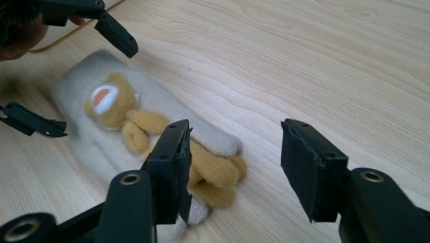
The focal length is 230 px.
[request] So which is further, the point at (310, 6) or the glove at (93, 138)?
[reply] The point at (310, 6)
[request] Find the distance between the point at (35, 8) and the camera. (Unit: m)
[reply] 0.167 m
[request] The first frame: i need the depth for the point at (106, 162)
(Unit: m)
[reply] 0.179 m
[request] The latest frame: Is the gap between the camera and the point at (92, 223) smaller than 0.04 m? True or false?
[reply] False
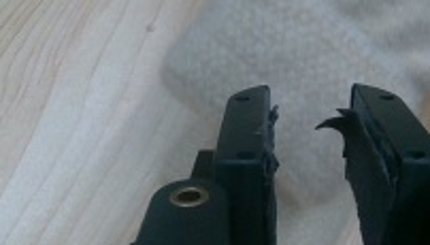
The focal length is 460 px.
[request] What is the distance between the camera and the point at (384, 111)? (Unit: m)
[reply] 0.094 m
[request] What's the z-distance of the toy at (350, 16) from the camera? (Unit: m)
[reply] 0.130 m
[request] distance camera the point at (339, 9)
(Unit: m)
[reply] 0.130 m
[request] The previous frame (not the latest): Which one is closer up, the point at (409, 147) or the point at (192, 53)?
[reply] The point at (409, 147)
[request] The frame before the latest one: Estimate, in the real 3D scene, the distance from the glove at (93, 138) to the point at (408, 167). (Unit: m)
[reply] 0.245 m
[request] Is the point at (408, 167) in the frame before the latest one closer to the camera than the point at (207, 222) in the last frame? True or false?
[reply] False
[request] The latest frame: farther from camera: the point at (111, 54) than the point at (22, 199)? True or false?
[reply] True
